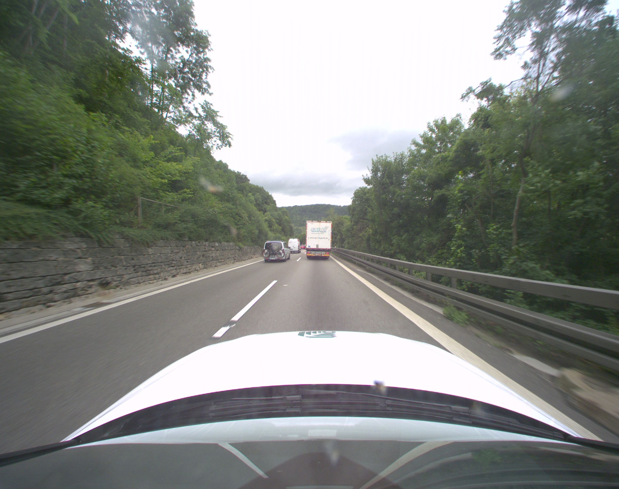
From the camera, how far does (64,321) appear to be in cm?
475

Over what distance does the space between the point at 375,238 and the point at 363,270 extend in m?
21.8

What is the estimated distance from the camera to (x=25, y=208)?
5499 millimetres

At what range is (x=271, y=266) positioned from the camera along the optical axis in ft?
54.4

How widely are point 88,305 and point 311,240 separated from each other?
17509 millimetres

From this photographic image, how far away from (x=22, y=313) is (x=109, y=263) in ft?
8.51

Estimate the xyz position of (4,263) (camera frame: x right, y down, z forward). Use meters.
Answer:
(-6.61, 0.42, 4.96)

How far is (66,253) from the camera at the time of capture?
621 cm

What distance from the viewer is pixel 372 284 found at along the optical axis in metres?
8.73

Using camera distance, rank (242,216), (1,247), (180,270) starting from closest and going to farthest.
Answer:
(1,247) → (180,270) → (242,216)

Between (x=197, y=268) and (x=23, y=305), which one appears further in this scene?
(x=197, y=268)

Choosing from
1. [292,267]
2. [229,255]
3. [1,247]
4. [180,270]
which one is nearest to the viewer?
[1,247]

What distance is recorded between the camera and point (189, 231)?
12.6 meters

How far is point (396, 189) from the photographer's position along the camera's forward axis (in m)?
20.0

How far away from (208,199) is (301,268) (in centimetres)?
947

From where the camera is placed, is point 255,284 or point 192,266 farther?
point 192,266

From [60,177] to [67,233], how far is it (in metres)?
1.50

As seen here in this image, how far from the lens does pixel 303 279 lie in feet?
33.0

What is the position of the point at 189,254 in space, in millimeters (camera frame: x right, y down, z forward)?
(-6597, 572, 12255)

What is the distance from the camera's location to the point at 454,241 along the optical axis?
12.0m

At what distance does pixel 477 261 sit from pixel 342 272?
776 cm

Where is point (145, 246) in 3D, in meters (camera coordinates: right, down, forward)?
(-6.70, 0.13, 9.21)
